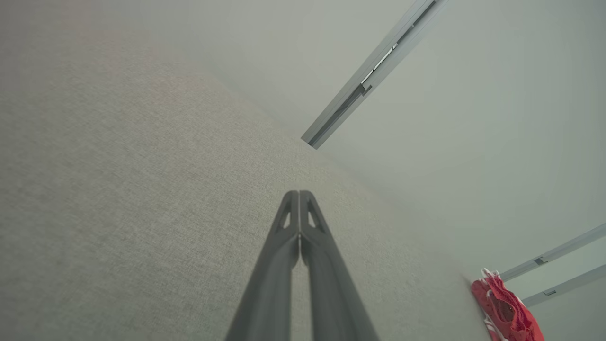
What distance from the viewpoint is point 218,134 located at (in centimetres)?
27.0

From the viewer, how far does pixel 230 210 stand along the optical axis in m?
0.21

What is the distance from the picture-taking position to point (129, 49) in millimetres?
278

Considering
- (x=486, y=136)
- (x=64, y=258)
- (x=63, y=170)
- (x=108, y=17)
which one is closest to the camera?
(x=64, y=258)

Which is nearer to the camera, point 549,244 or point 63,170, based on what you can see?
point 63,170

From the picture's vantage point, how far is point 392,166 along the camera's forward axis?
2.541 ft

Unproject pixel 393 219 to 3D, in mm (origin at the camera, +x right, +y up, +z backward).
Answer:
(180, -75, -459)

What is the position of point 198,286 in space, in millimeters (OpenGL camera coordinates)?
(-70, -70, -154)

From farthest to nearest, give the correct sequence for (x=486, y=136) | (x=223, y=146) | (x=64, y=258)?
(x=486, y=136), (x=223, y=146), (x=64, y=258)

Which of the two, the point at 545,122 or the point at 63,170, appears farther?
the point at 545,122

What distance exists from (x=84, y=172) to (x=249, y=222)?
124 millimetres

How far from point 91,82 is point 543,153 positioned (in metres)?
1.06

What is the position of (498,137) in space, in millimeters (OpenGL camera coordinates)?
(590, 135, -680)

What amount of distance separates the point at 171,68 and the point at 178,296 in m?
0.30

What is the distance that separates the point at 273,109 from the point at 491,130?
65.2 cm

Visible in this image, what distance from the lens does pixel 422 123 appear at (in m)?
0.69

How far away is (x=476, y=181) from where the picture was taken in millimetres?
765

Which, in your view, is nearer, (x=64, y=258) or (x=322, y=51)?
(x=64, y=258)

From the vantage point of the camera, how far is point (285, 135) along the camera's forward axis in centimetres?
40.3

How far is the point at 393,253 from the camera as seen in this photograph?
0.35m

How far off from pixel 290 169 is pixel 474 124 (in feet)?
2.12

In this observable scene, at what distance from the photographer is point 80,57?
21.7cm

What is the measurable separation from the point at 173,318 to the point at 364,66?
66.9 centimetres
